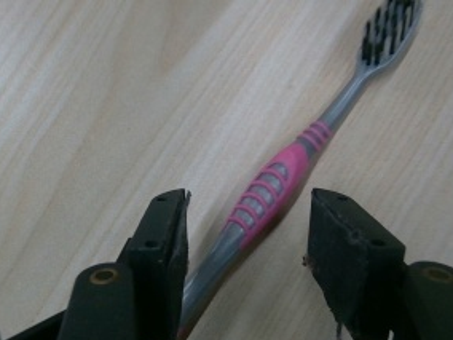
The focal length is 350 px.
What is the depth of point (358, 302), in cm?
7.1
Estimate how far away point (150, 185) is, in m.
0.131
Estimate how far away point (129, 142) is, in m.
0.135
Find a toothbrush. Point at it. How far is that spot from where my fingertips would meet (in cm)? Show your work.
Where the fingertips would meet: pixel (251, 214), depth: about 11.4 cm
Toothbrush: pixel (271, 189), depth: about 11.3 cm
Forward = object depth - fingertip depth = 11.3 - 11.4 = -0.1 cm
Right of the fingertips: about 0.7 cm
Down from the fingertips: about -0.8 cm
Distance = sqrt(forward^2 + right^2 + down^2) = sqrt((-0.1)^2 + 0.7^2 + (-0.8)^2) = 1.1 cm
